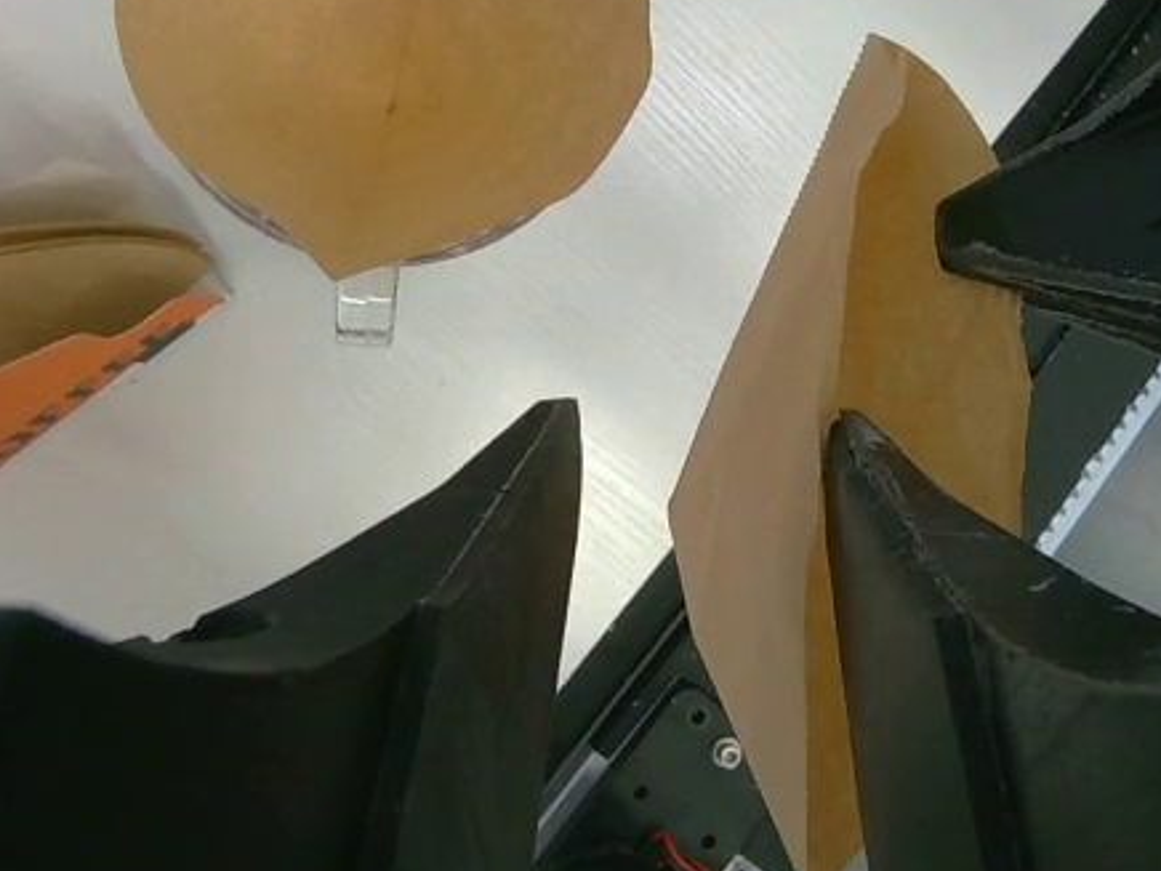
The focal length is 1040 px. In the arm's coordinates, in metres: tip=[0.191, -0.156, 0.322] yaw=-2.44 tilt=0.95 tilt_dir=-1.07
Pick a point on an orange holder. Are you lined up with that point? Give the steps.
Orange holder: at (11, 422)
Spot straight below the gripper: (516, 384)
Offset right in the picture: about -0.174 m
Offset up in the picture: about -0.010 m
Picture right, in the arm's axes = (cos(yaw), sin(yaw)) = (cos(-2.44), sin(-2.44)) = (-0.764, -0.645)
Picture up, in the arm's axes = (-sin(yaw), cos(yaw)) = (0.645, -0.764)
Move = offset right * picture right + offset up * picture up = -0.174 * (-0.764, -0.645) + (-0.010) * (0.645, -0.764) = (0.126, 0.120) m
Target = tip + move = (0.191, -0.156) + (0.126, 0.120) = (0.317, -0.036) m
Distance to move = sqrt(0.126^2 + 0.120^2) = 0.174 m
Lined up (within 0.02 m)? 0.174 >= 0.02, so no
